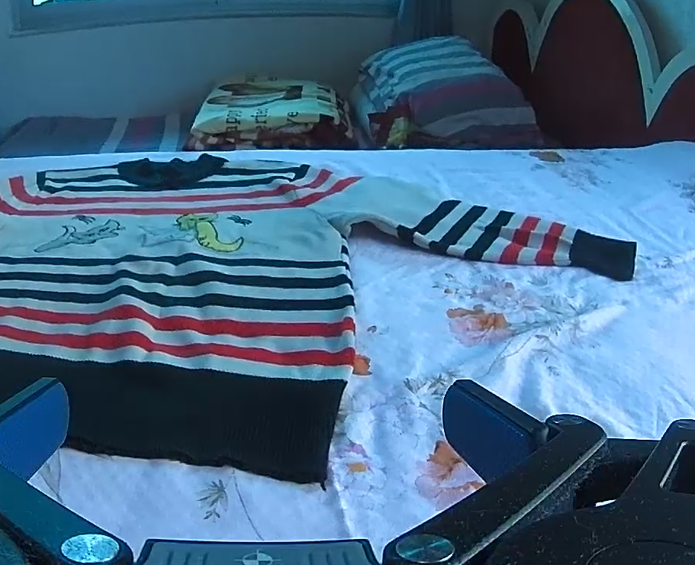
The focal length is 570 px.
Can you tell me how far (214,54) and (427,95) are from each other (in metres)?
0.90

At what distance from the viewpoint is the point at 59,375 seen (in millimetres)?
379

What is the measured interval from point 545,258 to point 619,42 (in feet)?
4.11

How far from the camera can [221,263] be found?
541 mm

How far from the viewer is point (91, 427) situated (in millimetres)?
340

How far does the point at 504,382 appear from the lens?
419mm

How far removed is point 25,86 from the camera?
1900 mm

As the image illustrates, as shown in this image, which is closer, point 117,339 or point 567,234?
point 117,339

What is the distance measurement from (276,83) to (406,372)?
1.75 metres

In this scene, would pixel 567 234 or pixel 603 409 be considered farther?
pixel 567 234

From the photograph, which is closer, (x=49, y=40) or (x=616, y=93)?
(x=616, y=93)

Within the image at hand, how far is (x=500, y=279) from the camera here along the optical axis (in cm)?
56.6

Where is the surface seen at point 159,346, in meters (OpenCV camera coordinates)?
(-0.146, 0.051, 0.427)

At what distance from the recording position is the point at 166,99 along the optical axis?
2078mm

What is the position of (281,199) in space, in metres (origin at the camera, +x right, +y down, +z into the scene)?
(-0.081, -0.102, 0.690)

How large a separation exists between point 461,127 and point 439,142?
83 millimetres

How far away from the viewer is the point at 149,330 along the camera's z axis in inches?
17.39

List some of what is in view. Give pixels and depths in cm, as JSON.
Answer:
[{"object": "sleeve cuff", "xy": [603, 254], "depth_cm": 59.4}]
